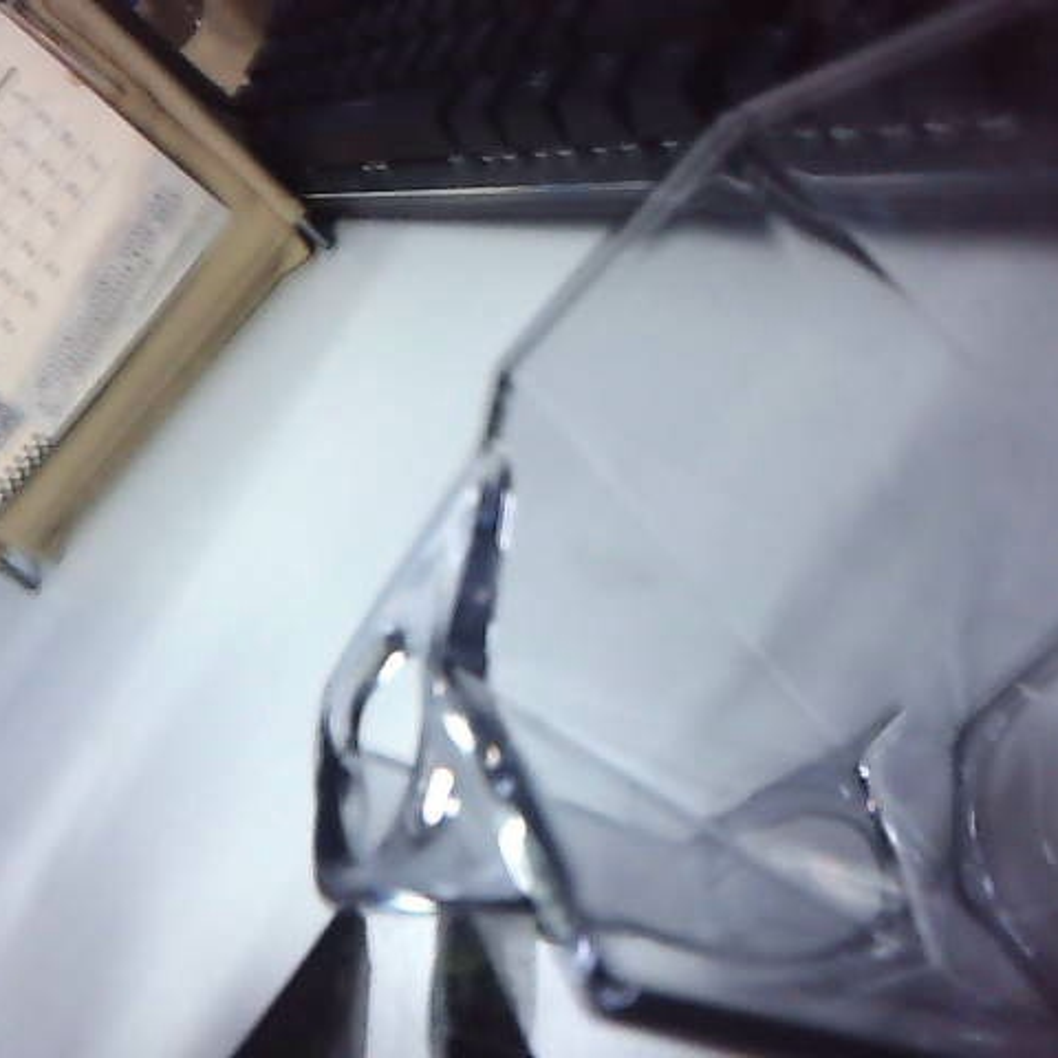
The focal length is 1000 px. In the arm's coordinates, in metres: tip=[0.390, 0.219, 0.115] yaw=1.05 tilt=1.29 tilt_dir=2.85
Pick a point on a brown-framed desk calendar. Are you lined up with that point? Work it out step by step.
Brown-framed desk calendar: at (1, 265)
Where the gripper would land if it went straight down: below the image
Offset right in the image ≈ -0.223 m
Offset up in the image ≈ 0.269 m
Image right, in the arm's axes = (cos(yaw), sin(yaw)) = (cos(1.05), sin(1.05)) = (0.498, 0.867)
Image up, in the arm's axes = (-sin(yaw), cos(yaw)) = (-0.867, 0.498)
Move = offset right × image right + offset up × image up = -0.223 × (0.498, 0.867) + 0.269 × (-0.867, 0.498) = (-0.344, -0.059) m
Target = tip + move = (0.390, 0.219) + (-0.344, -0.059) = (0.046, 0.160) m
Distance to move = √((-0.344)² + (-0.059)²) = 0.349 m
Lined up (within 0.02 m)? 0.349 ≥ 0.02, so no
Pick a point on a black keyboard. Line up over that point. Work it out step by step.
Black keyboard: at (505, 100)
Where the gripper would land if it went straight down: below the image
Offset right in the image ≈ -0.019 m
Offset up in the image ≈ 0.216 m
Image right, in the arm's axes = (cos(yaw), sin(yaw)) = (cos(1.05), sin(1.05)) = (0.498, 0.867)
Image up, in the arm's axes = (-sin(yaw), cos(yaw)) = (-0.867, 0.498)
Move = offset right × image right + offset up × image up = -0.019 × (0.498, 0.867) + 0.216 × (-0.867, 0.498) = (-0.197, 0.091) m
Target = tip + move = (0.390, 0.219) + (-0.197, 0.091) = (0.193, 0.310) m
Distance to move = √((-0.197)² + 0.091²) = 0.217 m
Lined up to begin with (within 0.02 m)? 0.217 ≥ 0.02, so no
